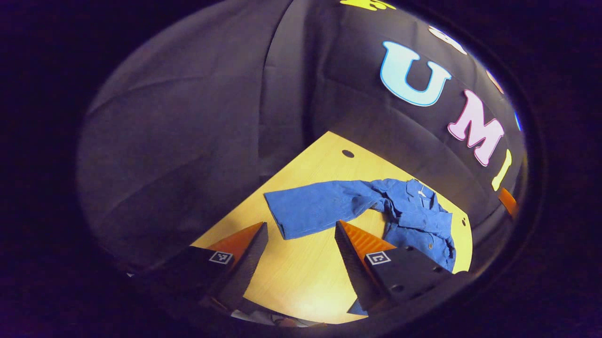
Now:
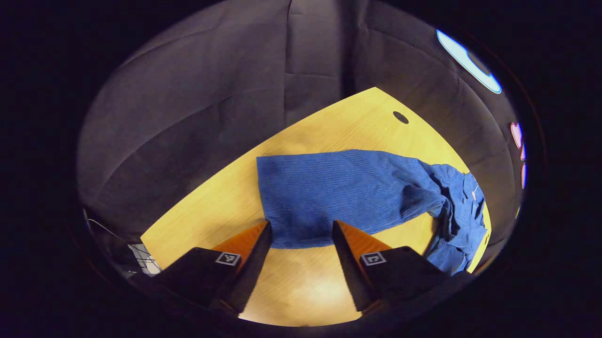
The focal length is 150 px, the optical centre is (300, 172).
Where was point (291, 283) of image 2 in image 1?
[302, 258]
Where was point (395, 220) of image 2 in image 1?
[350, 216]
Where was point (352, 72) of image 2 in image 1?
[311, 121]
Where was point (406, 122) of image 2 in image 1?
[352, 156]
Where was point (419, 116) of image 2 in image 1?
[363, 148]
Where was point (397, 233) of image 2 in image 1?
[355, 223]
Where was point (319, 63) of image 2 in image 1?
[285, 116]
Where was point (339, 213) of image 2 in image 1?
[316, 216]
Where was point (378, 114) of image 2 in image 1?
[332, 154]
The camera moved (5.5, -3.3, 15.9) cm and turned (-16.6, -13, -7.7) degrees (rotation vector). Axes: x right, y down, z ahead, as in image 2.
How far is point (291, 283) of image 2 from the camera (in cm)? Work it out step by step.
In image 1: (302, 258)
Lens distortion: too large to triangulate
Depth: about 13.0 cm
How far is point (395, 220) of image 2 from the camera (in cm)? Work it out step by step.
In image 1: (350, 216)
Lens distortion: too large to triangulate
Depth: about 18.0 cm
